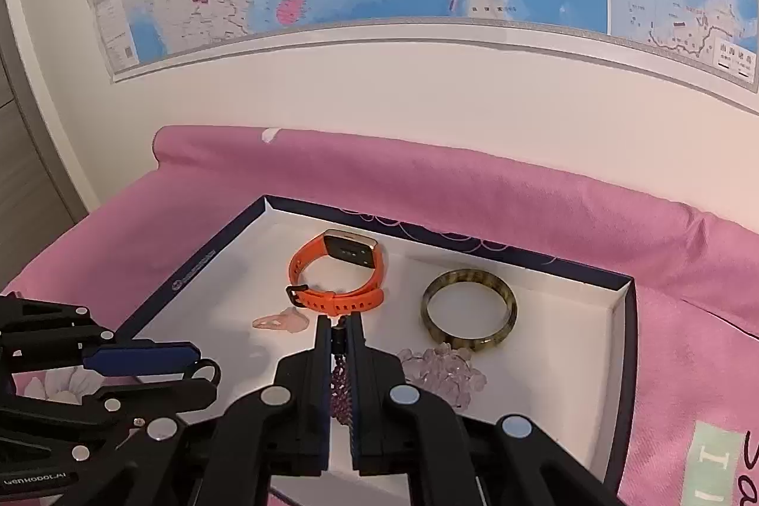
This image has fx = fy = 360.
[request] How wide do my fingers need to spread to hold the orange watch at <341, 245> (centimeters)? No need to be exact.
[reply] around 7cm
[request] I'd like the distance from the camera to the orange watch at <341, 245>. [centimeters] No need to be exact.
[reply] around 27cm
